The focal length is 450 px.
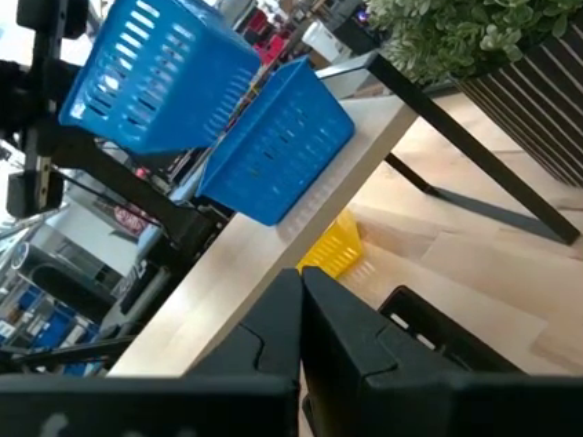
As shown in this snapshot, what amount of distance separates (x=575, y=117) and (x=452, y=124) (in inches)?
3.03

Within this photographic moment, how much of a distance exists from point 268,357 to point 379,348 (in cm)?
1.6

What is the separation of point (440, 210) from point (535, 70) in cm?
19.3

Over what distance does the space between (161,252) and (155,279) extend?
140 millimetres

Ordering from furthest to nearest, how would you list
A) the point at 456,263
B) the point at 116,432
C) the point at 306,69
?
the point at 456,263 > the point at 306,69 > the point at 116,432

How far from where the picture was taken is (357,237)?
53.1cm

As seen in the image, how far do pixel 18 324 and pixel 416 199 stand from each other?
3460 millimetres

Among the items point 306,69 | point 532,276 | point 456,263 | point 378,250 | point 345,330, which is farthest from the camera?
point 378,250

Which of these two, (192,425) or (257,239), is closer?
(192,425)

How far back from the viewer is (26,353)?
0.741m

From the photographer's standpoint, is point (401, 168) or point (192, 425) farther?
point (401, 168)

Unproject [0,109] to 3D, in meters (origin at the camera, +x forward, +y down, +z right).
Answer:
(0.309, -0.081, -0.216)

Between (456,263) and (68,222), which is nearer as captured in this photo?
(456,263)

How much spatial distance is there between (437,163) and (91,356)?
2.245ft

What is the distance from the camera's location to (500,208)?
377 mm

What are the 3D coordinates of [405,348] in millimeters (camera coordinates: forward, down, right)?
(66, 19, 16)

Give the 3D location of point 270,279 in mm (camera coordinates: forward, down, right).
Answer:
(265, 36, -13)

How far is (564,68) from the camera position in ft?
0.856

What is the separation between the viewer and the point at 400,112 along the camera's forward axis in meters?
0.263

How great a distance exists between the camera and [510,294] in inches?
12.49

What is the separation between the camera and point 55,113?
12.96 inches

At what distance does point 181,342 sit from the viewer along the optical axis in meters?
0.313

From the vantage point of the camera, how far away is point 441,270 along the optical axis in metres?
0.387
